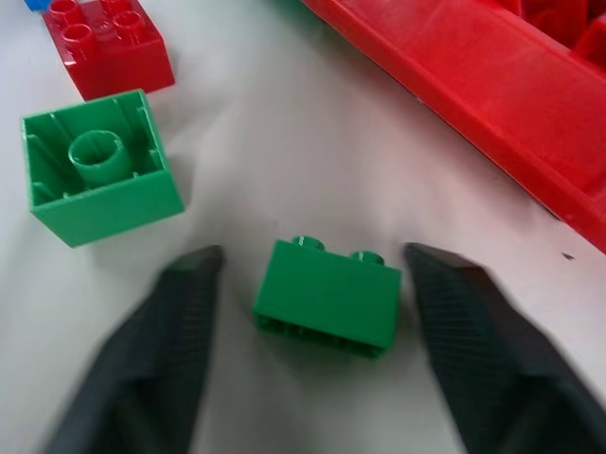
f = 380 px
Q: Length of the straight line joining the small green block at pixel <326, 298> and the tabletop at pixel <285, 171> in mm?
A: about 51 millimetres
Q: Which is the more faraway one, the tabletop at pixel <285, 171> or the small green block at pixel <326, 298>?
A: the tabletop
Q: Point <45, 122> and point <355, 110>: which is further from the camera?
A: point <355, 110>
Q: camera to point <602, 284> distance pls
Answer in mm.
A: about 109 millimetres
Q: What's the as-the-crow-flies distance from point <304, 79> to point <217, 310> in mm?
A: about 93 millimetres
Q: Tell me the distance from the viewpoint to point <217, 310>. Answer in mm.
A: about 97 millimetres
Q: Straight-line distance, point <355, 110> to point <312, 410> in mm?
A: about 100 millimetres
